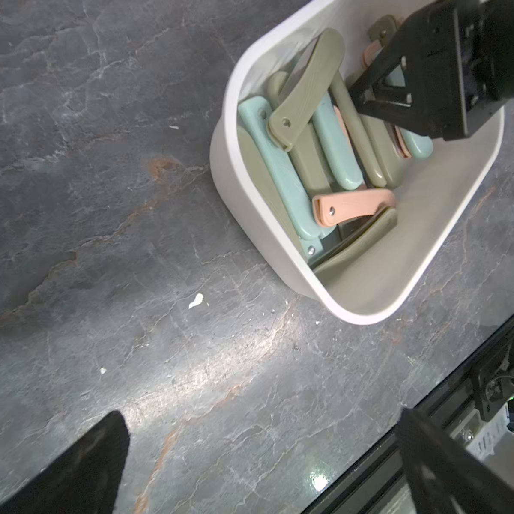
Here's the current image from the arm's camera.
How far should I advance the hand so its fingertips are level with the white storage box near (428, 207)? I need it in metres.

approx. 0.166m

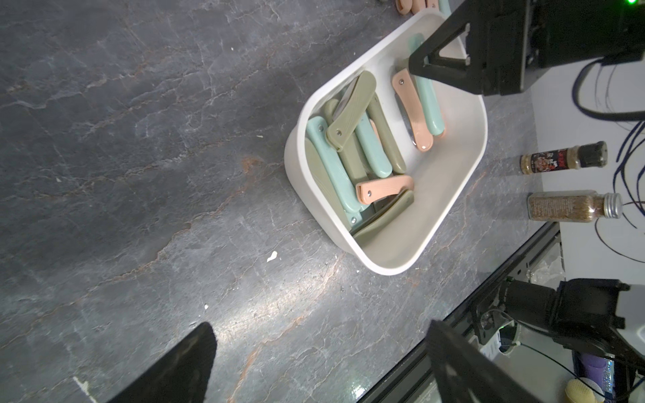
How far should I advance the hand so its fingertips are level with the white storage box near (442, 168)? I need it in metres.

approx. 0.213m

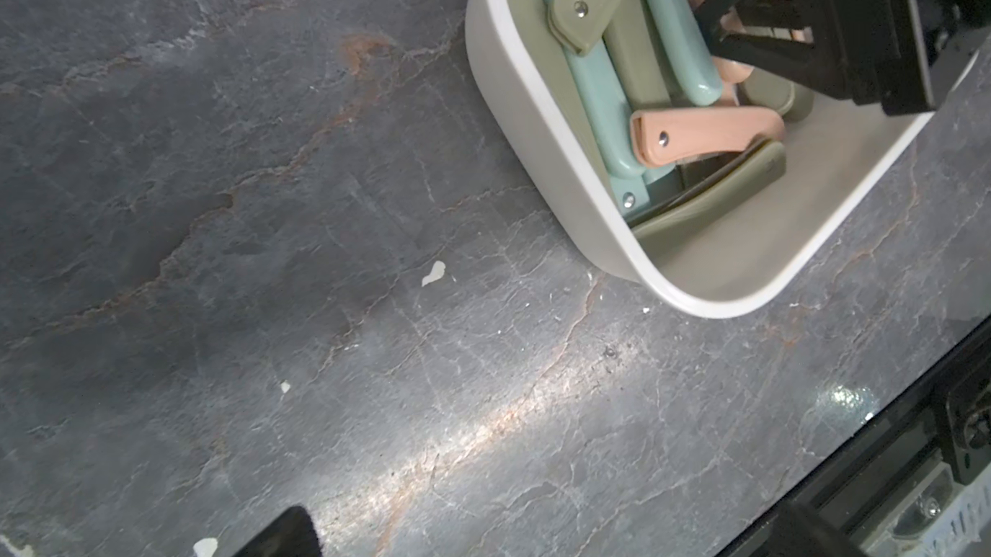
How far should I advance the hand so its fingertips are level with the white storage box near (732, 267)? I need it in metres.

approx. 0.106m

